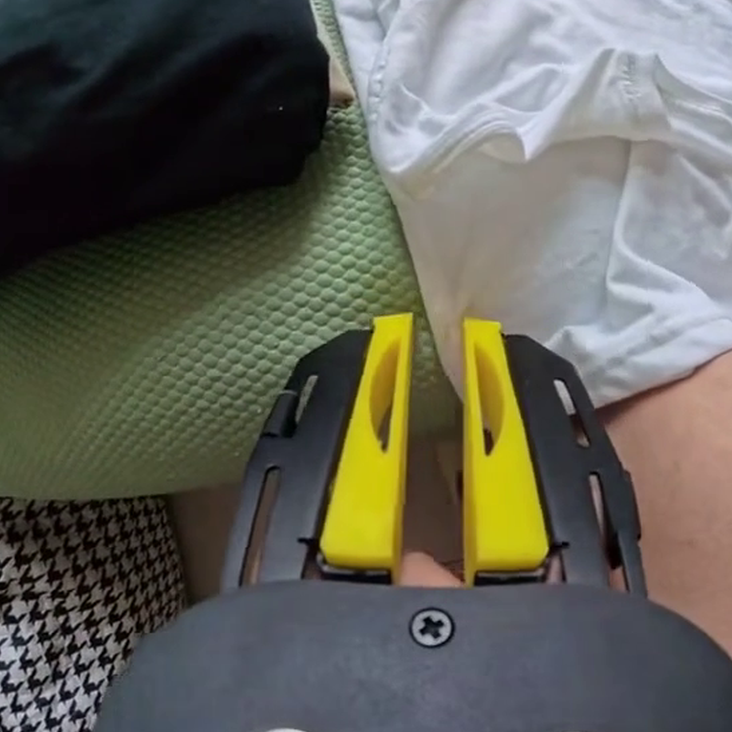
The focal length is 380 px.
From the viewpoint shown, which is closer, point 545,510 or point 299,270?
point 545,510

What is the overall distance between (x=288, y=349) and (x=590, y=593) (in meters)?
0.163

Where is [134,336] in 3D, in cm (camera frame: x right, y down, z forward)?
(-12.6, -1.4, 18.4)

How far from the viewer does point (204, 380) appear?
188mm

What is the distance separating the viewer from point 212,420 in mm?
195

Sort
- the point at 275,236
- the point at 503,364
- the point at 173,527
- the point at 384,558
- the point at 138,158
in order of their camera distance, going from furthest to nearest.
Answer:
the point at 173,527, the point at 275,236, the point at 138,158, the point at 503,364, the point at 384,558

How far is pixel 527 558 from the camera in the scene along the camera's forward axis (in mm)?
60

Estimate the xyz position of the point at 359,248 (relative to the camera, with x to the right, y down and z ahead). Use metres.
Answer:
(-0.004, -0.058, 0.180)

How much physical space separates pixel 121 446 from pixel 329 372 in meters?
0.176

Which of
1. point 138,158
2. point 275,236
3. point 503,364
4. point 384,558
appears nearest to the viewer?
point 384,558

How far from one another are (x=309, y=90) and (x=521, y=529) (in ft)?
0.630

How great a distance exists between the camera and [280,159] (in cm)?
15.7

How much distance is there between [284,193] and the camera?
181 millimetres

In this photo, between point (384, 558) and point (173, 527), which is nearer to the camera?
point (384, 558)

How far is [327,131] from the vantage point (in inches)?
6.94

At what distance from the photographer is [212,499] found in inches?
24.61

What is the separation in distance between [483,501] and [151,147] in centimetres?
18.3

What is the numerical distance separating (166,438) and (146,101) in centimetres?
16.9

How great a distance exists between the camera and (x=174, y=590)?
543mm

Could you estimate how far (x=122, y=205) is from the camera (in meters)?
0.142

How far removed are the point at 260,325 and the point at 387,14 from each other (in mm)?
200

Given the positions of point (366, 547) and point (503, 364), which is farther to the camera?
point (503, 364)

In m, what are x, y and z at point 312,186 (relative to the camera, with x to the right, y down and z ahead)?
(-0.030, -0.091, 0.180)
